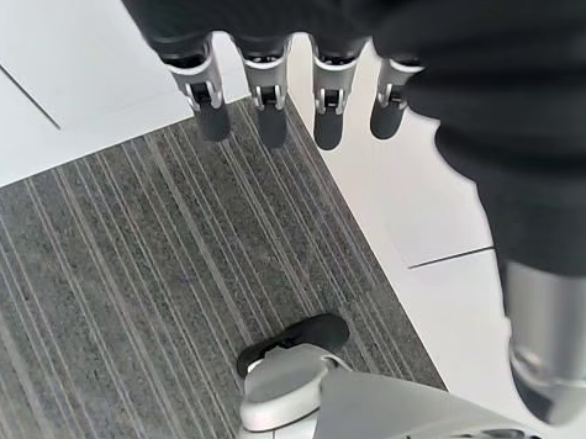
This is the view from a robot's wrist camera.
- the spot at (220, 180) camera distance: 71 centimeters
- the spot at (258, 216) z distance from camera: 70 centimeters
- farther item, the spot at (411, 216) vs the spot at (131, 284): the spot at (131, 284)
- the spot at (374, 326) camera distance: 64 centimeters
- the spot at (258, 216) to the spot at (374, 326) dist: 28 centimeters
